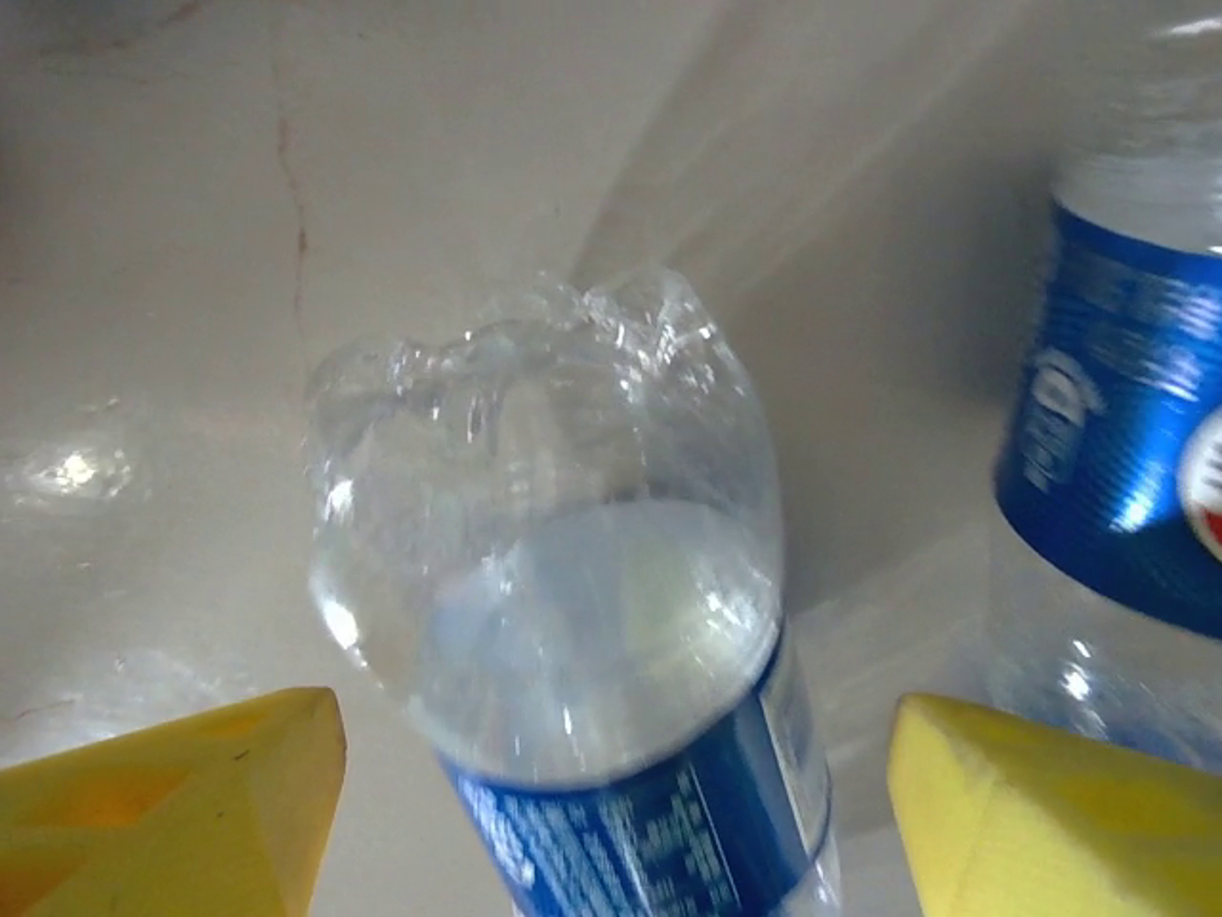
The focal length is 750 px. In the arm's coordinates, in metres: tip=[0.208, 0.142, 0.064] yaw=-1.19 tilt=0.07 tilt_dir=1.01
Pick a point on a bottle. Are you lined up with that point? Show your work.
Bottle: pixel (1104, 619)
Where the gripper would land: (618, 727)
Offset right in the picture ≈ 0.060 m
Offset up in the picture ≈ 0.013 m
Picture right, in the arm's axes = (cos(yaw), sin(yaw)) = (cos(-1.19), sin(-1.19)) = (0.372, -0.928)
Picture up, in the arm's axes = (-sin(yaw), cos(yaw)) = (0.928, 0.372)
Move = offset right × picture right + offset up × picture up = 0.060 × (0.372, -0.928) + 0.013 × (0.928, 0.372) = (0.034, -0.051) m
Target = tip + move = (0.208, 0.142) + (0.034, -0.051) = (0.242, 0.091) m
Length of the move = √(0.034² + (-0.051)²) = 0.061 m
Lined up (within 0.02 m)? 0.061 ≥ 0.02, so no
